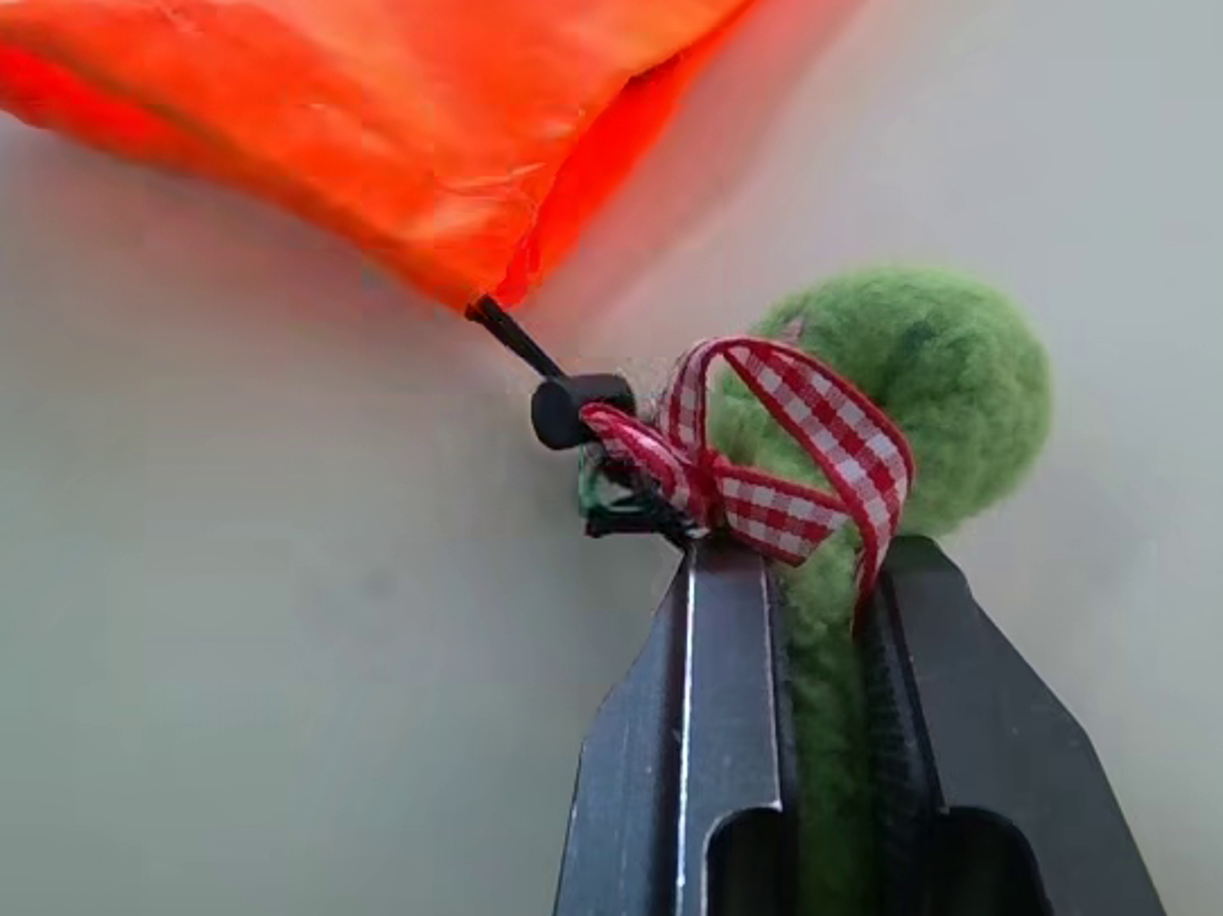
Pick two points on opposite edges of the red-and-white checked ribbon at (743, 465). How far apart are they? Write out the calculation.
Real size ≈ 1.9 cm
Opposite edges: (712, 528), (800, 352)
Apparent size = √((800 − 712)² + (528 − 352)²) = 197 px
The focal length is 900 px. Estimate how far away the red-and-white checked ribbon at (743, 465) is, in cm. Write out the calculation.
Distance from the camera = focal length × real size / apparent size = 900 × 1.9 / 197 = 8.7 cm
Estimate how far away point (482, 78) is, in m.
0.14
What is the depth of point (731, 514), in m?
0.08
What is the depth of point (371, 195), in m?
0.13
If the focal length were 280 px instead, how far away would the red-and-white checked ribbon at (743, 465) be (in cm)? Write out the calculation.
Distance from the camera = focal length × real size / apparent size = 280 × 1.9 / 197 = 2.7 cm
